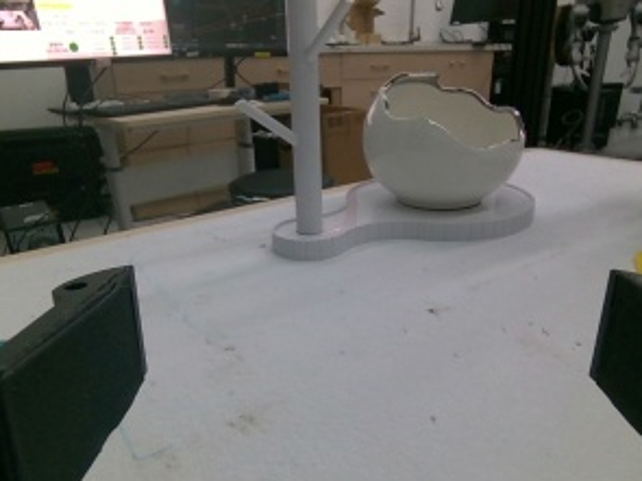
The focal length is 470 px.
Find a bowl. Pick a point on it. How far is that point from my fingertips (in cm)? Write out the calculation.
Where the fingertips would meet: pixel (363, 287), depth ~ 11.2 cm
Bowl: pixel (442, 140), depth ~ 35.0 cm
Forward = object depth - fingertip depth = 35.0 - 11.2 = 23.8 cm
Right of the fingertips ~ 8.2 cm
Down from the fingertips ~ -9.5 cm
Distance = sqrt(forward**2 + right**2 + down**2) = sqrt(23.8**2 + 8.2**2 + (-9.5)**2) = 26.9 cm
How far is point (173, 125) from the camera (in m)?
1.372
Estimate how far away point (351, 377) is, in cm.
20.8
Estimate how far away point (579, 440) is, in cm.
17.0
